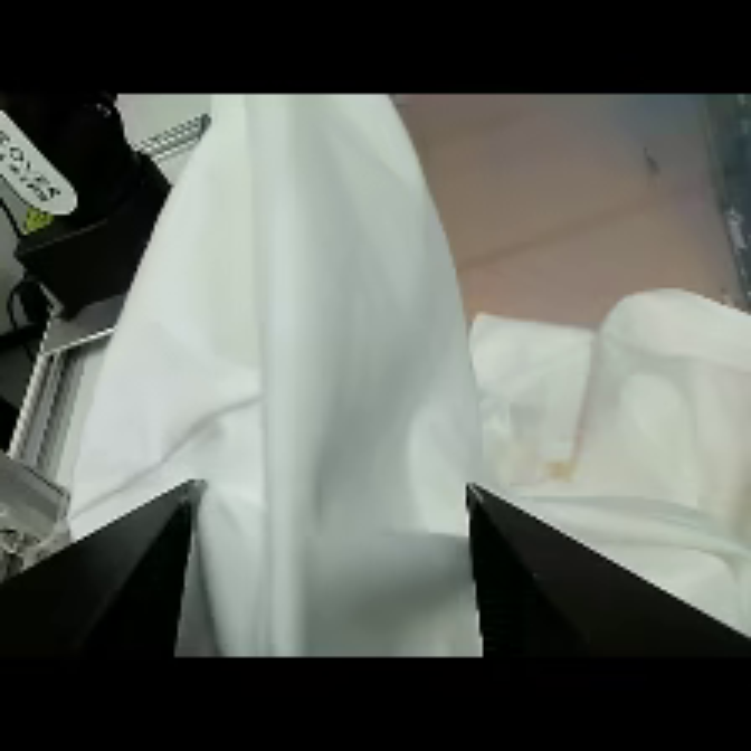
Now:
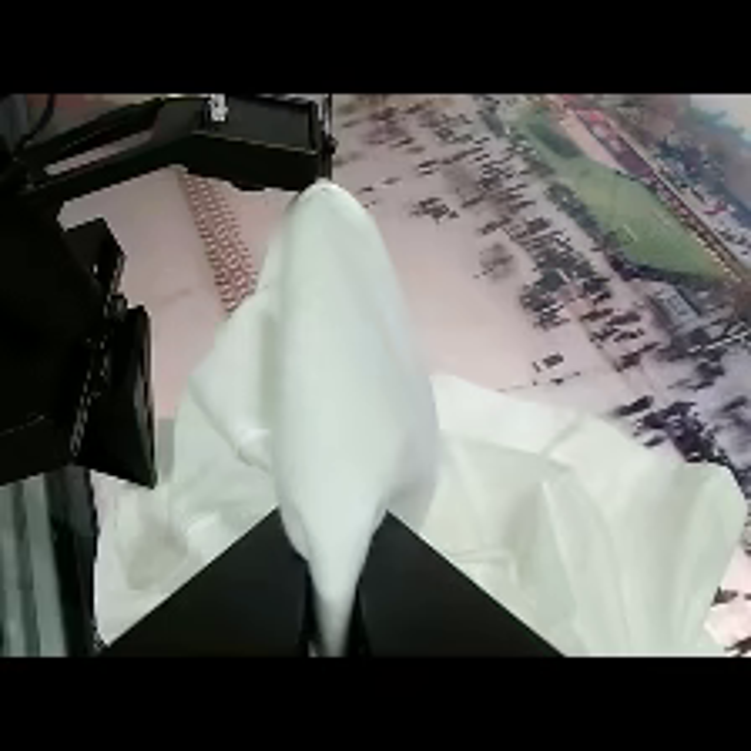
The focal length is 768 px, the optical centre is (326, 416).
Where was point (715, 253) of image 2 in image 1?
out of view
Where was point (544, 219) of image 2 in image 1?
out of view
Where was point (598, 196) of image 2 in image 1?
out of view
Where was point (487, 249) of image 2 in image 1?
out of view
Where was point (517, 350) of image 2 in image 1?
out of view
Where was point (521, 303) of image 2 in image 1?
out of view
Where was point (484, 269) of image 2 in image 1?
out of view
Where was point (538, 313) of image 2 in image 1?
out of view
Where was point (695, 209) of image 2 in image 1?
out of view
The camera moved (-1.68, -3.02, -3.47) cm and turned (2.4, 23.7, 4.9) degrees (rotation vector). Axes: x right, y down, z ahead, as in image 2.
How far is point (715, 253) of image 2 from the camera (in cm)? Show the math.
Same point in image 1: out of view, so can't triangulate
Estimated depth ≈ 54.2 cm
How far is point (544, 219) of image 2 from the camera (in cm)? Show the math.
Same point in image 1: out of view, so can't triangulate
Estimated depth ≈ 59.3 cm
